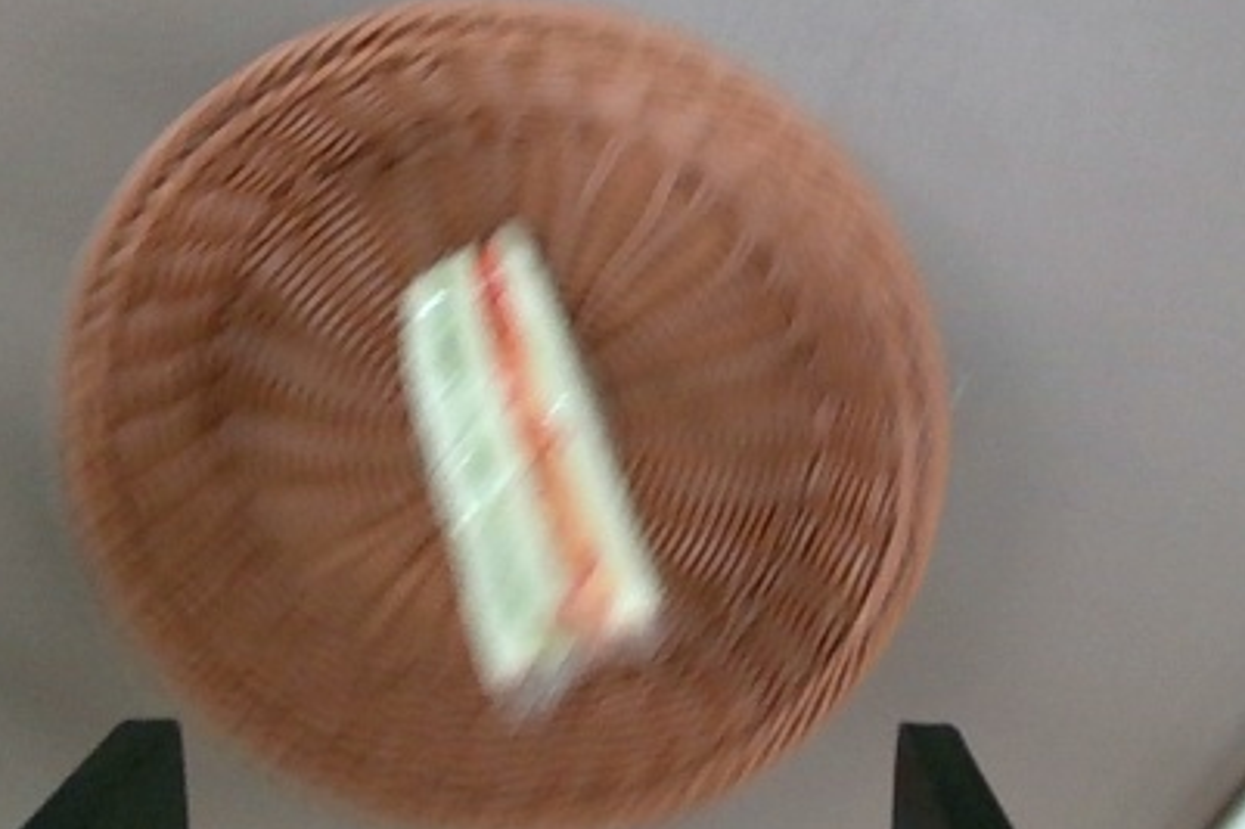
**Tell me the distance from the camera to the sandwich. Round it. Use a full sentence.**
The distance from the camera to the sandwich comes out to 14 inches.

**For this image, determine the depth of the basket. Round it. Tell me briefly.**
The depth of the basket is 17 inches.

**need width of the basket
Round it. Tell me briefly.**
The width across the basket works out to 11 inches.

